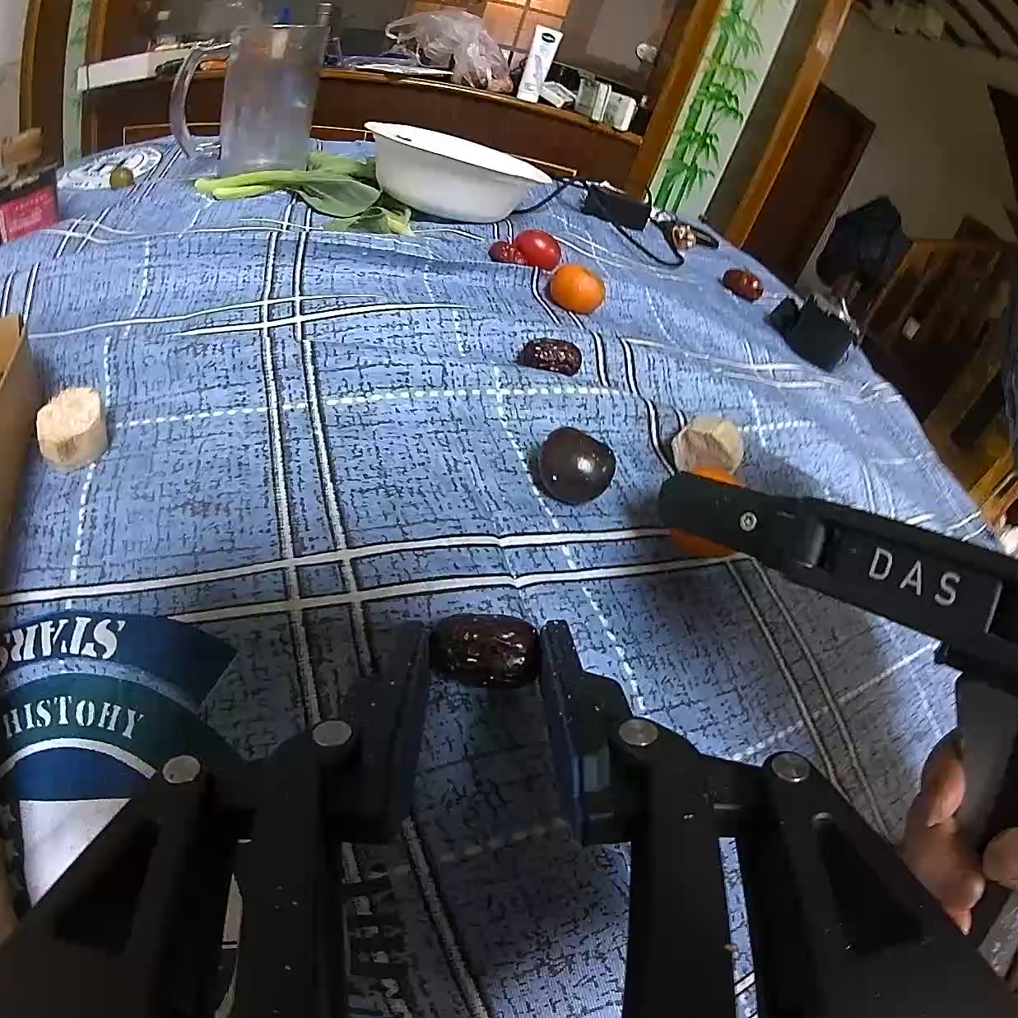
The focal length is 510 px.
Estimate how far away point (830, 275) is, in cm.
263.3
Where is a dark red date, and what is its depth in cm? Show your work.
Position in the image: (485, 649)
Endpoints: (481, 687), (487, 613)
Apparent span = √((487 − 481)² + (687 − 613)²) = 74 px
Physical span ≈ 1.8 cm
Depth = focal length × physical span ÷ apparent span = 510 × 1.8 ÷ 74 = 12.4 cm
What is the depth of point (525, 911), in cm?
8.8
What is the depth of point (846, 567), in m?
0.08
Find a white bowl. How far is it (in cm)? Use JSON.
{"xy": [445, 167], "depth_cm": 28.7}
